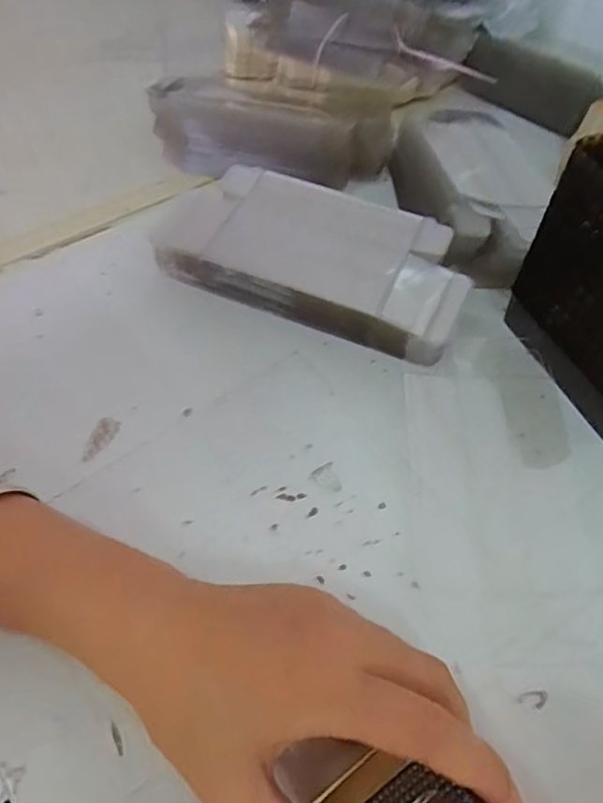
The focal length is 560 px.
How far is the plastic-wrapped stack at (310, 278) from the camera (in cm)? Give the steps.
Endpoints: (177, 203), (463, 304)
Physical size ≈ 20.1 cm
Size in the image = √((463 − 177)² + (304 − 203)²) = 303 px
Distance = focal length × physical size ÷ size in the image = 560 × 20.1 ÷ 303 = 37.1 cm
